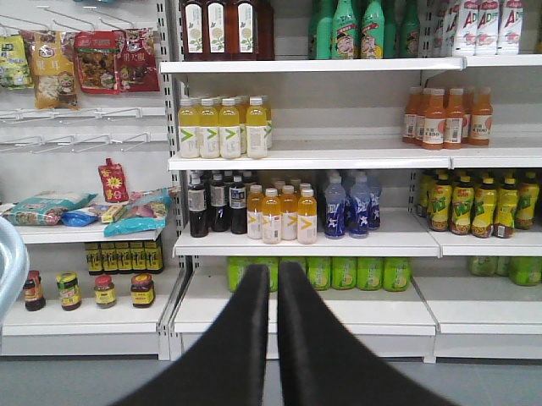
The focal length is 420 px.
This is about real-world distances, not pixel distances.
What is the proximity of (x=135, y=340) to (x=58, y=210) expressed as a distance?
530mm

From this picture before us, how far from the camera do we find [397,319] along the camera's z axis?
56.23 inches

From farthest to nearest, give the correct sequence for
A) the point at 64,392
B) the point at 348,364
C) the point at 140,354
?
the point at 140,354 > the point at 64,392 > the point at 348,364

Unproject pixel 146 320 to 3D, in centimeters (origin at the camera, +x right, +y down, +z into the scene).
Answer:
(-41.5, 45.2, 144.7)

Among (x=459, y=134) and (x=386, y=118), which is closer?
(x=459, y=134)

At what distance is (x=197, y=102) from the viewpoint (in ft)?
4.32

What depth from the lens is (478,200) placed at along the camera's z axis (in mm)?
1399

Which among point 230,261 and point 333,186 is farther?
point 230,261

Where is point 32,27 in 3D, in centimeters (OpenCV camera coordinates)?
(-84.7, -58.6, 152.3)

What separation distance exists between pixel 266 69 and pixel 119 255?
0.97 m

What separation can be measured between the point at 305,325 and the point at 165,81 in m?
1.57

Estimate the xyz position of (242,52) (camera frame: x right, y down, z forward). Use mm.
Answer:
(-75, -412, 1253)

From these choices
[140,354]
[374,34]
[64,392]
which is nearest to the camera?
[374,34]

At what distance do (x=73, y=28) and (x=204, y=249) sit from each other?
931 millimetres

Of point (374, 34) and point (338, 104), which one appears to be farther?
point (338, 104)

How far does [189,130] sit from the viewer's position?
1307 mm

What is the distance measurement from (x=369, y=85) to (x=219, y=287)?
0.95m

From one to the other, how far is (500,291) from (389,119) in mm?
760

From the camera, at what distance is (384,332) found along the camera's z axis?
139.4 cm

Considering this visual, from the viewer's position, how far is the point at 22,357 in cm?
151.8

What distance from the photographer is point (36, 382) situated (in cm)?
139.8

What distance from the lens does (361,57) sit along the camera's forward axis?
1296 mm

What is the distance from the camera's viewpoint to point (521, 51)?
147.3 centimetres
